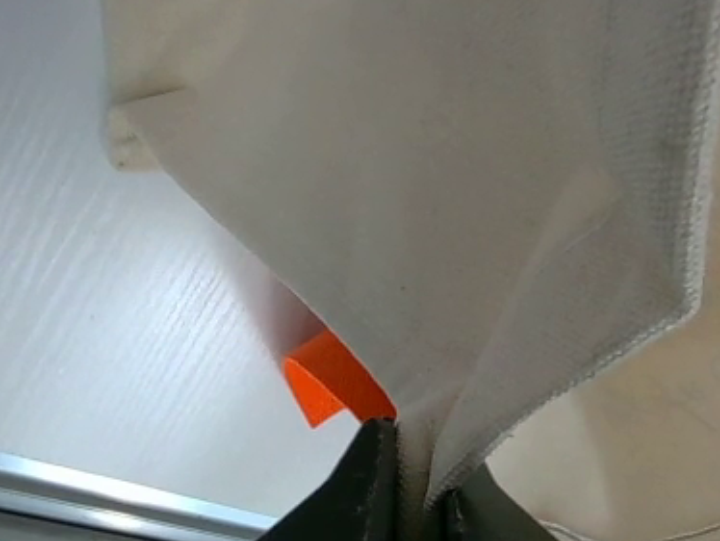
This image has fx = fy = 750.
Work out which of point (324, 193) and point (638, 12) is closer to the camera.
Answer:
It looks like point (638, 12) is nearer.
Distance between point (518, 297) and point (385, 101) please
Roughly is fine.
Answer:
roughly 6 cm
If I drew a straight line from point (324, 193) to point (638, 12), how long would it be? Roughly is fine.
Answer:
roughly 11 cm
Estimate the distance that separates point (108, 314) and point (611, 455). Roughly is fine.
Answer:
Looks like 20 cm.
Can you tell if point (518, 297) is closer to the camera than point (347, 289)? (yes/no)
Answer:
yes
